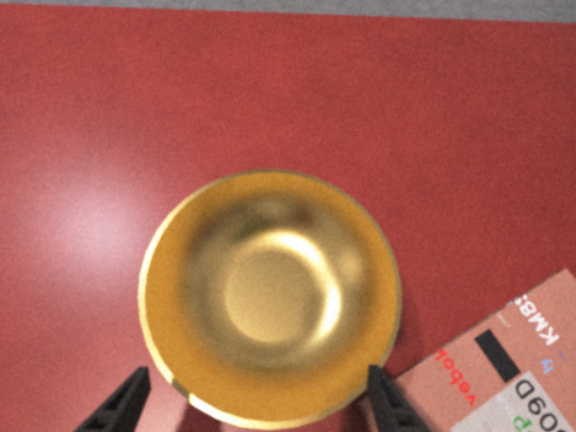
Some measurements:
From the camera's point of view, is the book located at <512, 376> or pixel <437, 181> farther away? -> Pixel <437, 181>
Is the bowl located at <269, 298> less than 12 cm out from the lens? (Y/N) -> N
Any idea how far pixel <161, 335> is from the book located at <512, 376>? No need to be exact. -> 21 cm
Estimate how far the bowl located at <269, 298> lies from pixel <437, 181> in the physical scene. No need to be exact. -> 17 cm
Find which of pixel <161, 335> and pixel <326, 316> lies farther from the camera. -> Pixel <326, 316>
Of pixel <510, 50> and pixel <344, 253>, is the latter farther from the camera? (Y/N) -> N
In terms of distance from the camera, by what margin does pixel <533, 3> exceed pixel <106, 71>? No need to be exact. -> 146 cm
